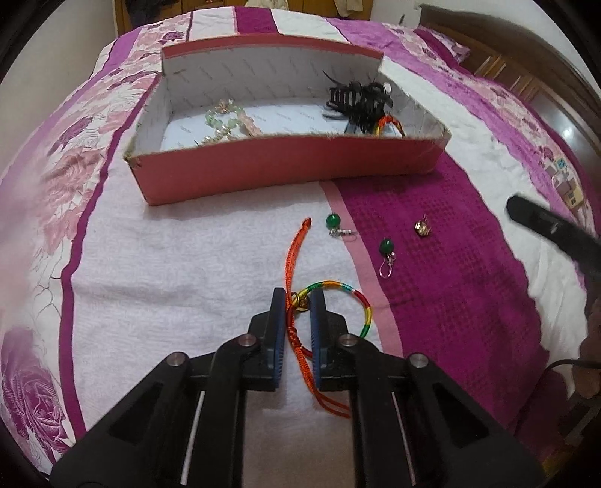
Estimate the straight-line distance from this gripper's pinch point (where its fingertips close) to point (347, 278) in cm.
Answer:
3.2

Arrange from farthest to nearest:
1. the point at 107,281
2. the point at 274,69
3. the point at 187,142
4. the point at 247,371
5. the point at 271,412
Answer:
the point at 274,69
the point at 187,142
the point at 107,281
the point at 271,412
the point at 247,371

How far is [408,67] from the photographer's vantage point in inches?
20.27

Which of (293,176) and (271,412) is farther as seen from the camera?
(293,176)

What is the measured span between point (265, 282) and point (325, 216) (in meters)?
0.061

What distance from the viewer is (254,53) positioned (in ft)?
0.630

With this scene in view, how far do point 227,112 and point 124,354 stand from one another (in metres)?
0.239

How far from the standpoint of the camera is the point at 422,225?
160 millimetres

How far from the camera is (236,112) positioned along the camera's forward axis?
0.217m

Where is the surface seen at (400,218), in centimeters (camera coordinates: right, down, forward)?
(7.9, -1.6, 16.3)

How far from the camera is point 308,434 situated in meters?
0.084

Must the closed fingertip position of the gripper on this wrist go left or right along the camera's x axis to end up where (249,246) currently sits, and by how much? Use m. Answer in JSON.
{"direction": "left", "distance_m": 0.028}

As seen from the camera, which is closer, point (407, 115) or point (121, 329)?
point (121, 329)

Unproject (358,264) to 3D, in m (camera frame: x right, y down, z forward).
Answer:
(0.038, 0.016, 0.137)

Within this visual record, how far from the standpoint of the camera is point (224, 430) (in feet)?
0.132

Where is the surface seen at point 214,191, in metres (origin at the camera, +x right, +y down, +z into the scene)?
(-0.057, -0.033, 0.151)

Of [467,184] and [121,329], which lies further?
[467,184]

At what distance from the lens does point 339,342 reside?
7.6cm

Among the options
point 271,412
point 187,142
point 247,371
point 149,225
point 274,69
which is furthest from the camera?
point 274,69

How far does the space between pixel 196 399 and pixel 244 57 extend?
0.291 metres

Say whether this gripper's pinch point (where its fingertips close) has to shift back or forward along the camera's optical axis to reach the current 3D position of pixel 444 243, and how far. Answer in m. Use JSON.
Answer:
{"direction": "forward", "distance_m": 0.023}

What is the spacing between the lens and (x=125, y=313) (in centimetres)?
10.3

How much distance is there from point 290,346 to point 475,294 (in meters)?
0.139

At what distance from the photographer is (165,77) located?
17.5 centimetres

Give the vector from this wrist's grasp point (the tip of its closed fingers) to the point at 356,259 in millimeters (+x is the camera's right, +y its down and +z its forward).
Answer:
(37, -22, 9)

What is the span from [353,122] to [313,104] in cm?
5.8

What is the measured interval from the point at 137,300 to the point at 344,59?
0.318 m
